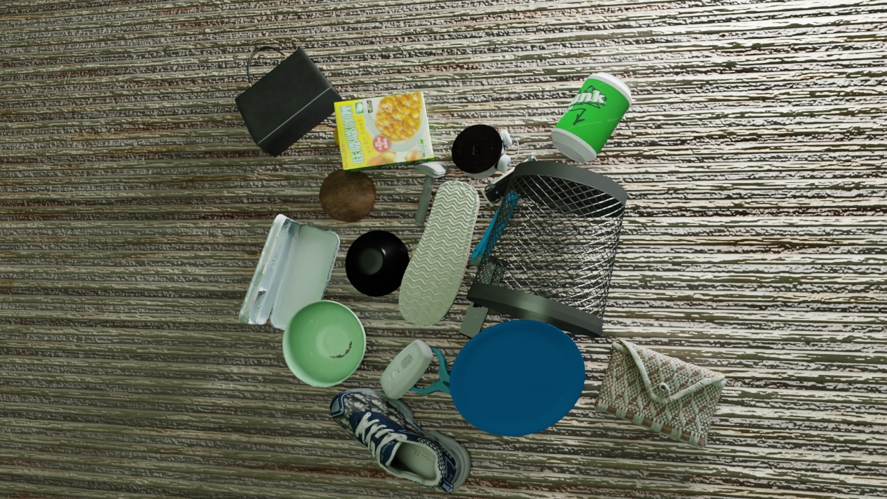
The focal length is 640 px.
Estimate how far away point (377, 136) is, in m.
1.162
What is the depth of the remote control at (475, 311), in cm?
112.7
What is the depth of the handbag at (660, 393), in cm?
103.6
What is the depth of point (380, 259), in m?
1.129
